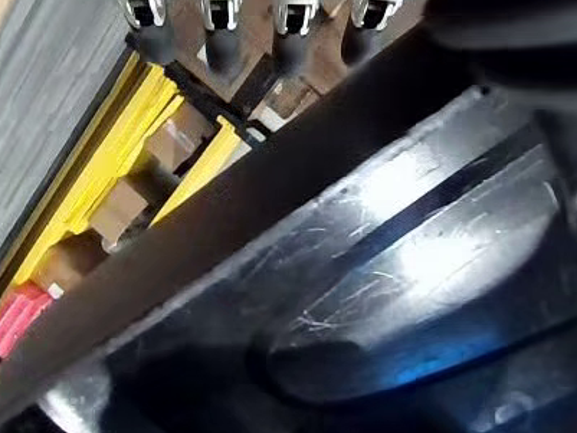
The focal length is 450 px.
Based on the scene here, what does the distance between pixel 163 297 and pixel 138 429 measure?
130 mm

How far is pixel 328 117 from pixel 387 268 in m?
0.088

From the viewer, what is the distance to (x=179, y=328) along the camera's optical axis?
165mm

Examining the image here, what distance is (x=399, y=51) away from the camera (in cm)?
10.1

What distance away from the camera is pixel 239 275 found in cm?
15.5

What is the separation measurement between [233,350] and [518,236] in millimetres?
115

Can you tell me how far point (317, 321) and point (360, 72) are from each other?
0.108m

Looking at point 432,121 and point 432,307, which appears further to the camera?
point 432,307

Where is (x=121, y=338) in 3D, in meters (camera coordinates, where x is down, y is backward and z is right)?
(0.027, -0.095, -0.036)

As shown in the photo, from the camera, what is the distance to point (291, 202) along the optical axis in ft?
0.287

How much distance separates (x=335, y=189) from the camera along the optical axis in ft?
0.279

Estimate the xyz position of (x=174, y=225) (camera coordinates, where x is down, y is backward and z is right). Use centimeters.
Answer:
(0.2, -11.4, -2.9)

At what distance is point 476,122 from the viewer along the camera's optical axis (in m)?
0.140

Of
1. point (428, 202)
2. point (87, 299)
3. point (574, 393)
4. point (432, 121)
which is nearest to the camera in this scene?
point (432, 121)

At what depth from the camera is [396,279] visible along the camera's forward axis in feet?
0.585

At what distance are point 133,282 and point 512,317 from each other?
0.540ft

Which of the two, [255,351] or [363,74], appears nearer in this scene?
[363,74]

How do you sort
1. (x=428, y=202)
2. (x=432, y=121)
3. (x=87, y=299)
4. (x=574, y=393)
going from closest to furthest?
1. (x=432, y=121)
2. (x=87, y=299)
3. (x=428, y=202)
4. (x=574, y=393)

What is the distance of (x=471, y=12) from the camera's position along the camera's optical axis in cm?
6.0

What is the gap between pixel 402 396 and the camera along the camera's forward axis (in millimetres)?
220

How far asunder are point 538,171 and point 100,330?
0.469 ft

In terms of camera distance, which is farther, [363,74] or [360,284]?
[360,284]

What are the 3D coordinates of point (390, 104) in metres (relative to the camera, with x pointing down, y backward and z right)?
(-0.022, -0.090, 0.020)
